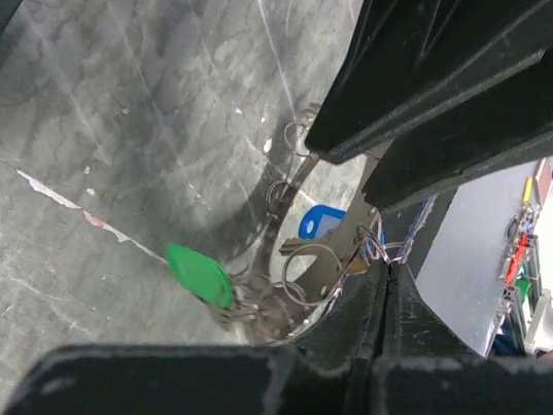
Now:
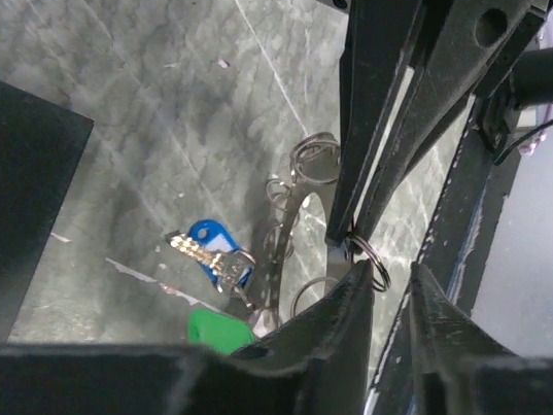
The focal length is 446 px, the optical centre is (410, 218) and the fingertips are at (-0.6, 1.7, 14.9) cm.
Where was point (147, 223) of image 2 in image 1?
[77, 137]
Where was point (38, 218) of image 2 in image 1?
out of view
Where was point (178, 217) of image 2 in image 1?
[118, 137]
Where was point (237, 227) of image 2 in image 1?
[186, 161]
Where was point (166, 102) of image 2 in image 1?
out of view
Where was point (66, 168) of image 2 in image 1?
out of view
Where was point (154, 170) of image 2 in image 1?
[96, 74]
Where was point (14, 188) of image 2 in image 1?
out of view
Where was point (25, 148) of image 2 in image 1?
out of view
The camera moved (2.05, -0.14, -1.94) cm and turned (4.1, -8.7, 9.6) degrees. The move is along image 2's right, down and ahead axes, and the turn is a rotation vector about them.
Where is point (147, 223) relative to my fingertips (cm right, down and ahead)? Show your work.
Same point in image 1: (77, 137)
Lens distortion: small
Without the rotation = (77, 137) rotated by (-4.1, 8.7, -9.6) degrees = (169, 221)
Disparity in x = 169 - 147 = 22 px
Pixels from centre = 169 - 410 = -241 px
Depth = (focal length * move right - pixels from centre * move ahead) / disparity = (446 * 2.05 - (-241) * (-1.94)) / 22 = (914.3 - 467.54) / 22 = 446.76 / 22 = 20.3 cm
Right of the camera = (x - centre x) * depth / focal length = (147 - 410) * 20.3 / 446 = -12.0 cm
Down from the camera = (y - centre y) * depth / focal length = (223 - 218) * 20.3 / 446 = 0.2 cm
Offset = (right, down, depth) - fingertips = (-12.0, 0.2, 20.3) - (-0.6, 1.7, 14.9) = (-11.4, -1.5, 5.4) cm
Would closing now pinch that exact spot? no
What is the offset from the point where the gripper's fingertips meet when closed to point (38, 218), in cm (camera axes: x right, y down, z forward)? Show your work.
Same point in image 1: out of view, so can't triangulate
Depth by eye ≈ 15.8 cm
Right of the camera ≈ -13.4 cm
Down from the camera ≈ 0.0 cm
Offset = (right, down, depth) - fingertips = (-13.4, 0.0, 15.8) - (-0.6, 1.7, 14.9) = (-12.8, -1.7, 0.9) cm
Would closing now pinch that exact spot? no
